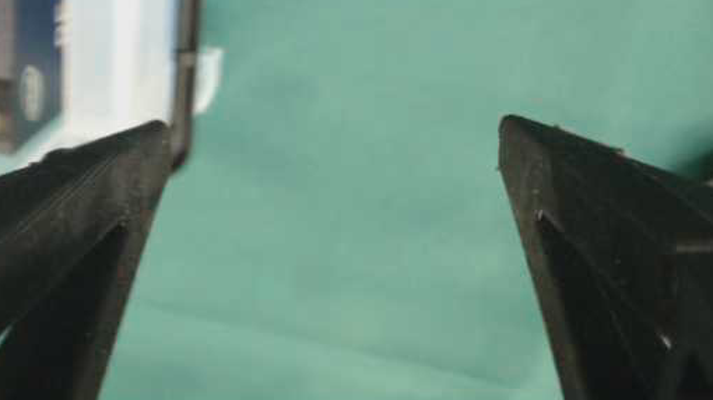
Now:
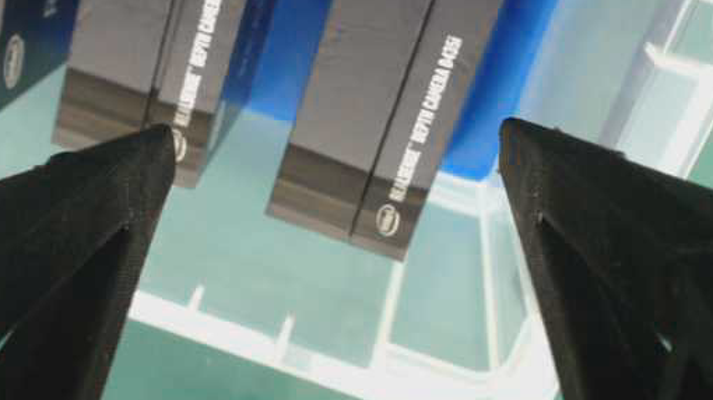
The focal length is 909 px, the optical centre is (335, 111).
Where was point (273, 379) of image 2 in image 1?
hidden
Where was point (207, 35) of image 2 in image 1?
out of view
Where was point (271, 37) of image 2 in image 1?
out of view
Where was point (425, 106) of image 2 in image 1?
out of view
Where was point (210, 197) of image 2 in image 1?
out of view
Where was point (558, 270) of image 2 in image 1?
on the gripper
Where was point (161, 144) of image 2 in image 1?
on the gripper
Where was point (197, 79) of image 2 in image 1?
out of view
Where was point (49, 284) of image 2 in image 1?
on the gripper
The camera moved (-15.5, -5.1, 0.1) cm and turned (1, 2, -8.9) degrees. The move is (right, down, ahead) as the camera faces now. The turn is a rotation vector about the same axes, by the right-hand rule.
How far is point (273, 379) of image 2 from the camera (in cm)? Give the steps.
Same point in image 1: hidden, so can't triangulate
Estimated depth ≈ 49.0 cm
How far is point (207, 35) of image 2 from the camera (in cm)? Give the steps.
Same point in image 1: out of view, so can't triangulate
Estimated depth ≈ 30.8 cm
